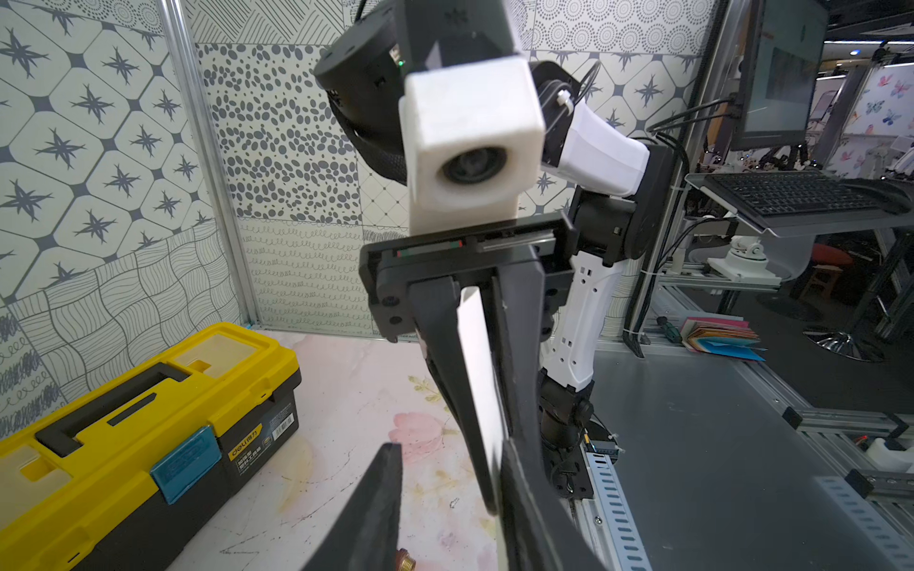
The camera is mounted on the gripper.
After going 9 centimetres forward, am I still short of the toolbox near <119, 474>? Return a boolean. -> True
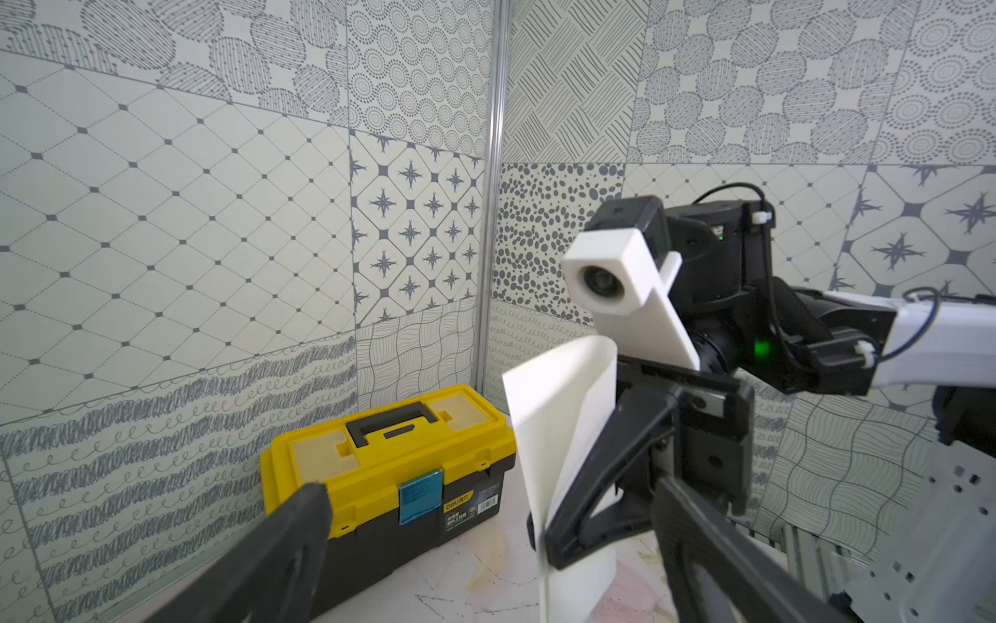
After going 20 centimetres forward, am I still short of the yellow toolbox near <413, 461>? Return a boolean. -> True
